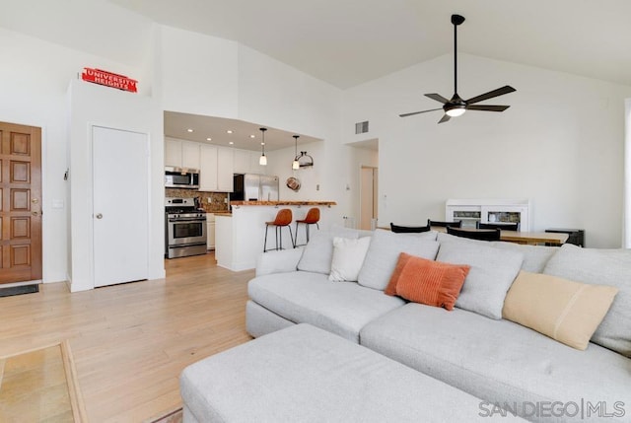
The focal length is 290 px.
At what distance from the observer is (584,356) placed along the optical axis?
123cm

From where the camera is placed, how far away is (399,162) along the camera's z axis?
5.69 meters

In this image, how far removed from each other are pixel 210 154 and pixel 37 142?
9.86 feet

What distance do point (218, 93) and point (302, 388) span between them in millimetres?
4459

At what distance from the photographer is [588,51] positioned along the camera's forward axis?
10.3ft

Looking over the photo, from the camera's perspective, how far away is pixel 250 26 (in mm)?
4137

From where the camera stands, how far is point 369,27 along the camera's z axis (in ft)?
13.4

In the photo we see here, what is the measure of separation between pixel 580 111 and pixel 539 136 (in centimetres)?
51

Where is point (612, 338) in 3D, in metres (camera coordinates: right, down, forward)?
(1.32, 0.56, 1.30)

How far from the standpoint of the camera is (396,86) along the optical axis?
5.66 m

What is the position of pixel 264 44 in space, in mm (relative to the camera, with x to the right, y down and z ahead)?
(-811, -2662, 4699)

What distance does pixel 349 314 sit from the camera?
69.1 inches

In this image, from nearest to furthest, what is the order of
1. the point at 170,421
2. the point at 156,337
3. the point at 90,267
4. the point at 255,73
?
the point at 170,421 → the point at 156,337 → the point at 90,267 → the point at 255,73

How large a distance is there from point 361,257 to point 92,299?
305cm

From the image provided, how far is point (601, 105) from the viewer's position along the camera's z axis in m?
3.82

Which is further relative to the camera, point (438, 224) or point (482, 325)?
point (438, 224)

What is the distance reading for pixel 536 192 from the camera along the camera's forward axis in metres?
4.25

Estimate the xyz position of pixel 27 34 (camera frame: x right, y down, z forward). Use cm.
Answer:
(-375, -231, 383)

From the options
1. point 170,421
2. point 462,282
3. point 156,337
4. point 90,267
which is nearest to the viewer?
point 170,421

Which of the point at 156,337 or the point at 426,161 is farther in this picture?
the point at 426,161

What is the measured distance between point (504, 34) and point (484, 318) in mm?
3599

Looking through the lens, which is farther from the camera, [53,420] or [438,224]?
[438,224]

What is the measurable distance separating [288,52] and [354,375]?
5115 millimetres
